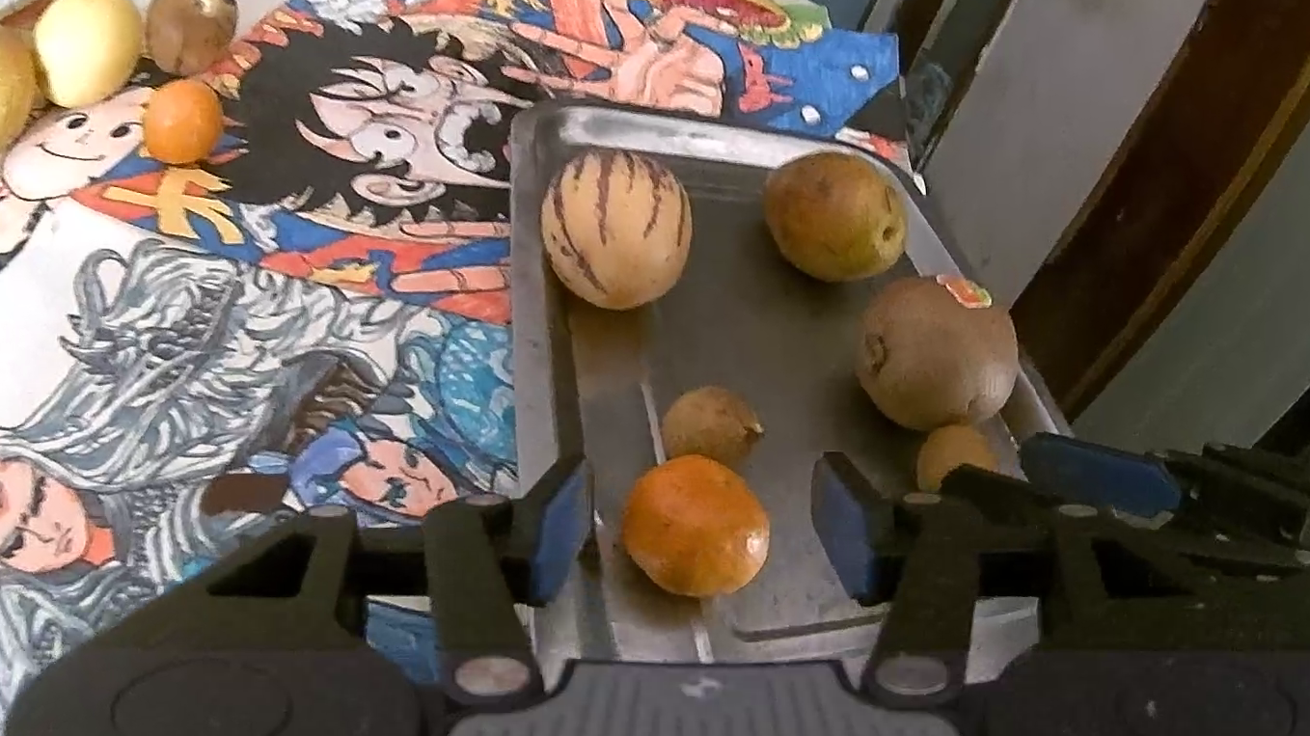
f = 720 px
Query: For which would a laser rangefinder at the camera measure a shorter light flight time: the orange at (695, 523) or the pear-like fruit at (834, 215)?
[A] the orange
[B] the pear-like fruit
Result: A
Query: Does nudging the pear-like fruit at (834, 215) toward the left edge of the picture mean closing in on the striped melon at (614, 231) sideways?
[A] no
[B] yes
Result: B
